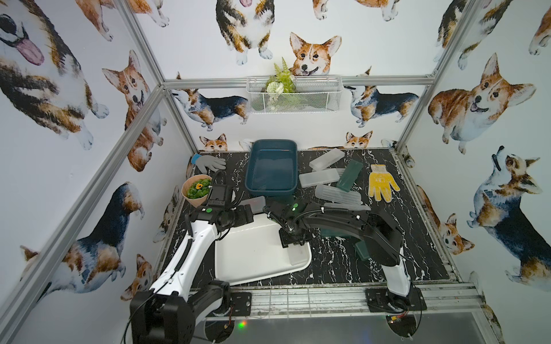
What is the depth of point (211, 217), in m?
0.554
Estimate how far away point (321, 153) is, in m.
1.228
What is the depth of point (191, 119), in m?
1.106
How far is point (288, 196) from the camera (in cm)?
101.9
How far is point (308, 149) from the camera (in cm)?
128.9
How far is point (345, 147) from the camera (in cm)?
128.1
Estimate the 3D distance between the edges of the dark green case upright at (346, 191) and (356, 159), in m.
0.198
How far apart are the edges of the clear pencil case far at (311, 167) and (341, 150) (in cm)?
22.2
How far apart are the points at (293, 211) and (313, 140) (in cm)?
68.5
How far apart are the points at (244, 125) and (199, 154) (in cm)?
33.0
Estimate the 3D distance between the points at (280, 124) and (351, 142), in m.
0.435
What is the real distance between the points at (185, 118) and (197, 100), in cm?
13.6
